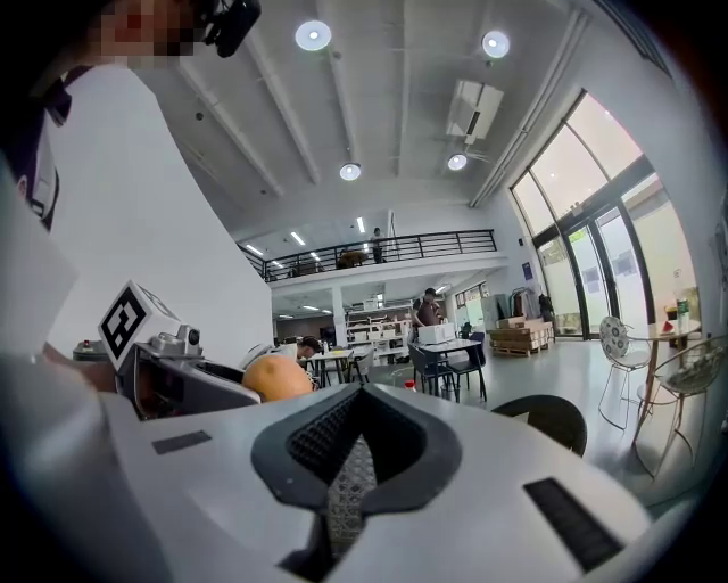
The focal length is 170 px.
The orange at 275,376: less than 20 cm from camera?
yes
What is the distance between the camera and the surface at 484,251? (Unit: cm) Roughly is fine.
434 cm
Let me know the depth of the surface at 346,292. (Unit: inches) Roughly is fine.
197 in
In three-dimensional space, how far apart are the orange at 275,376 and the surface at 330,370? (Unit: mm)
2905 mm
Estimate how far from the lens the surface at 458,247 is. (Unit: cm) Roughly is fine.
445 cm
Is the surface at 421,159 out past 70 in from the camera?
yes
